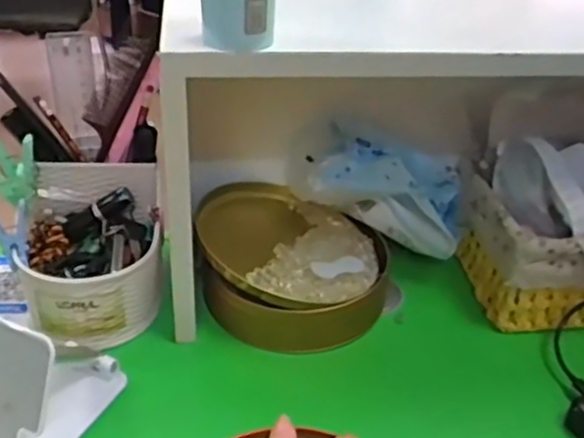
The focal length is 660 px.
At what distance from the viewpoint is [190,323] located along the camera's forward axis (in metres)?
0.541

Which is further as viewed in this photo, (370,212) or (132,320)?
(370,212)

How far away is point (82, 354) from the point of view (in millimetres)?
502

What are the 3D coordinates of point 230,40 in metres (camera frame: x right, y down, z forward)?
(-0.039, -0.113, 0.421)

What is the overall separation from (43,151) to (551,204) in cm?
43.7

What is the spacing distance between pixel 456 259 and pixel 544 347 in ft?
0.449

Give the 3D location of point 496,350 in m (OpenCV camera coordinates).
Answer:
(0.172, 0.110, 0.552)

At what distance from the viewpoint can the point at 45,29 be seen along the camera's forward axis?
2.254 m

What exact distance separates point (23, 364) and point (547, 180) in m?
0.431

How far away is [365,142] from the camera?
609 millimetres

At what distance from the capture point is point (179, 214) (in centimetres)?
48.3

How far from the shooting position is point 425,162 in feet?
2.045

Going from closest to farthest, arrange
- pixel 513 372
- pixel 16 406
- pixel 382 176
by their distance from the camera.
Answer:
1. pixel 16 406
2. pixel 513 372
3. pixel 382 176

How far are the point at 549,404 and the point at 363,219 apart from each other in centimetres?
22.5

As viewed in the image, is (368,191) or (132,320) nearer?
(132,320)

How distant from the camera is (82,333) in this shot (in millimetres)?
527

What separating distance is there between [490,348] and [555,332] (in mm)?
56

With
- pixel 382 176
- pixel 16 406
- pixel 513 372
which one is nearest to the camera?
pixel 16 406

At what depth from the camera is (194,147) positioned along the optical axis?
2.170 feet

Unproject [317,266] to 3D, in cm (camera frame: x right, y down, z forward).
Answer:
(2.2, 4.1, 56.7)

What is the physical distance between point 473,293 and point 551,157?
14.3 centimetres

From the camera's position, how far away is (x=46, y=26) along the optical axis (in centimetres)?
221.0
